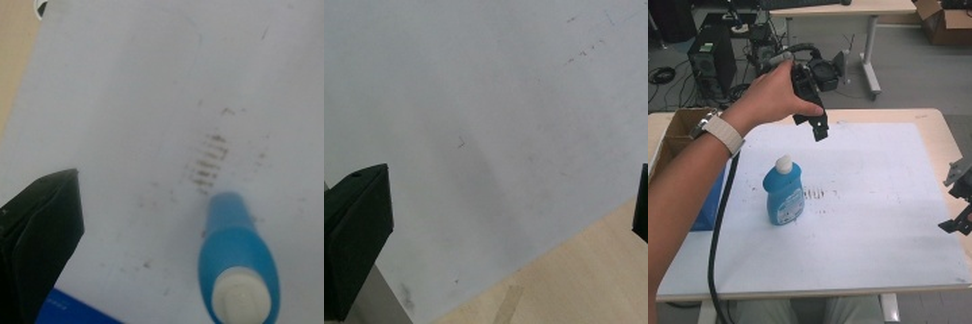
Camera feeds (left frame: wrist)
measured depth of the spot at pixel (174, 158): 14 in
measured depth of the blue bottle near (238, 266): 7 in
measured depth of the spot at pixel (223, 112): 13 in
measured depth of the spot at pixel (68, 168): 15 in
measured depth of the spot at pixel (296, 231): 13 in
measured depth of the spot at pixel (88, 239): 15 in
